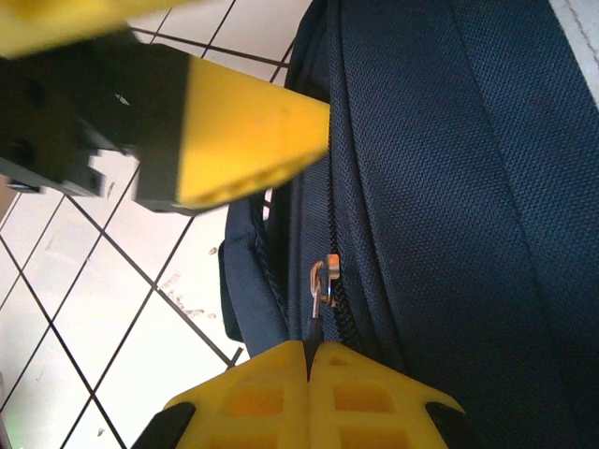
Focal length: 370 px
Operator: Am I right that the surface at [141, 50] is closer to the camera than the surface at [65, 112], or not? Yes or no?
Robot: no
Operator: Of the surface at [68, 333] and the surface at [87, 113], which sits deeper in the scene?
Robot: the surface at [68, 333]
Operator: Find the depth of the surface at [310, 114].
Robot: 132 millimeters
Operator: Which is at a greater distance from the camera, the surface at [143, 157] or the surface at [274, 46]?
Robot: the surface at [274, 46]
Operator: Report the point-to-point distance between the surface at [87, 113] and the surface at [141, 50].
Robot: 38 millimeters
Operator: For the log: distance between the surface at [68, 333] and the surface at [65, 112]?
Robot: 296 millimeters
